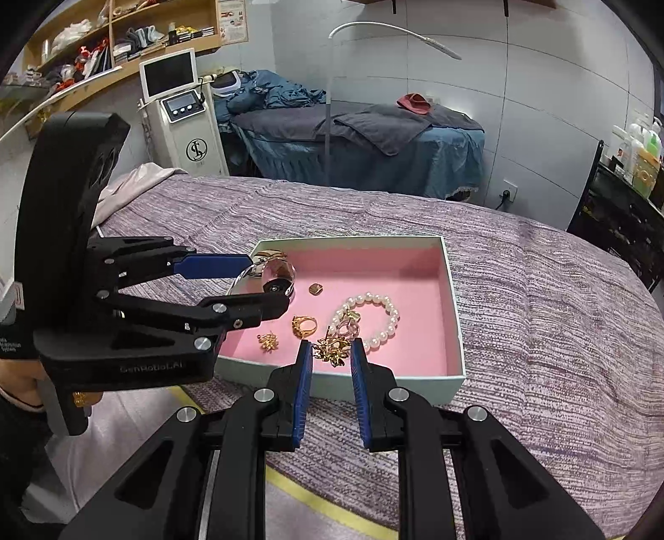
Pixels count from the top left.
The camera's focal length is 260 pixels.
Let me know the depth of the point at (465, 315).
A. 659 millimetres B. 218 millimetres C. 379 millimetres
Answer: B
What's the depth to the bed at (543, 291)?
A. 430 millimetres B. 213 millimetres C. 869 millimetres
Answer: B
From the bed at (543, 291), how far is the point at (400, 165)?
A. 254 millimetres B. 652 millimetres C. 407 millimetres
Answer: B
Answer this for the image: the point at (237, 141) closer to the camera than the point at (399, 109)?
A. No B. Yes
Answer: A
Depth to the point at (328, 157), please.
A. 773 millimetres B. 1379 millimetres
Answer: A
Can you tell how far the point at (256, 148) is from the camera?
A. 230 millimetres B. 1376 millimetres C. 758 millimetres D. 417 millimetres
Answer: B
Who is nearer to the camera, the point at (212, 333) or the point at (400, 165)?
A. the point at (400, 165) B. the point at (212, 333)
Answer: B
